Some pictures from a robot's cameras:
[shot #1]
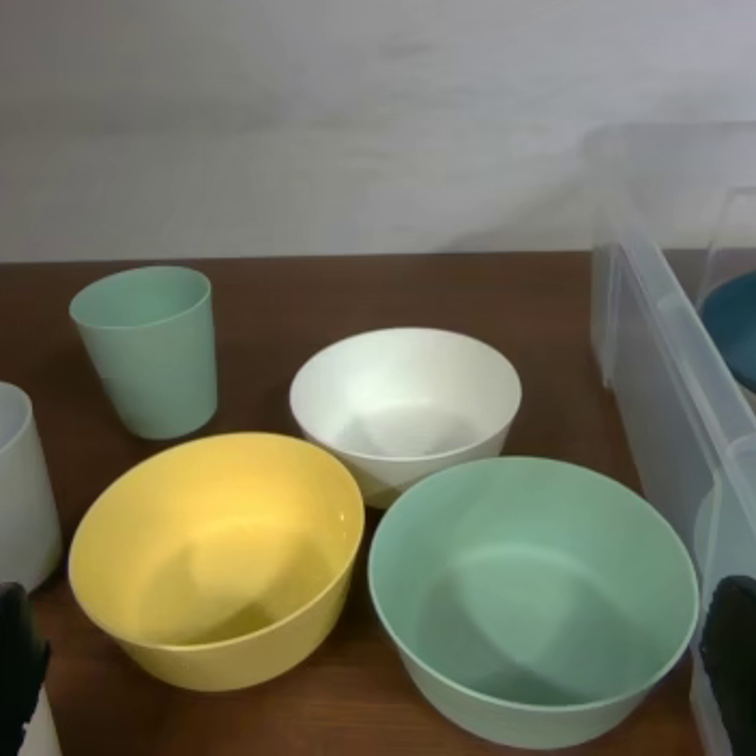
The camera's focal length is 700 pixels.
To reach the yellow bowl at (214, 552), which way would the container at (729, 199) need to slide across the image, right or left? left
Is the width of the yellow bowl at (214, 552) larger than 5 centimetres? yes
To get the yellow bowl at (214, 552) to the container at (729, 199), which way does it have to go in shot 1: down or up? up
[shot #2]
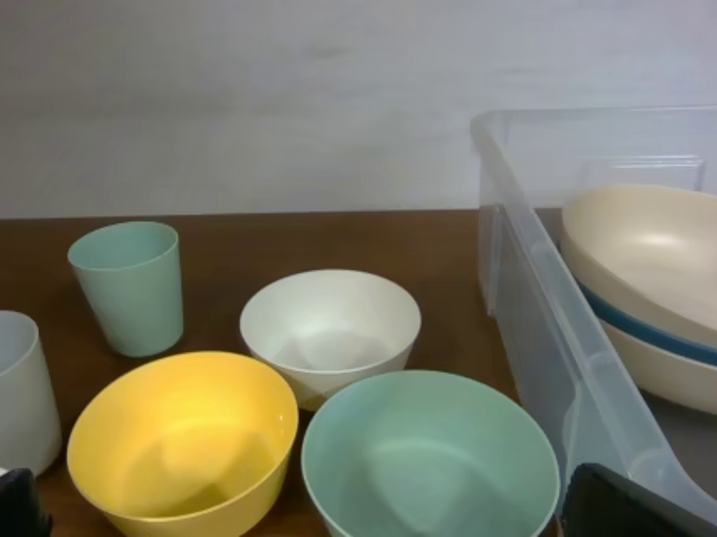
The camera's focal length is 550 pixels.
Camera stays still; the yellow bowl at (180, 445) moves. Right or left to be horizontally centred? right
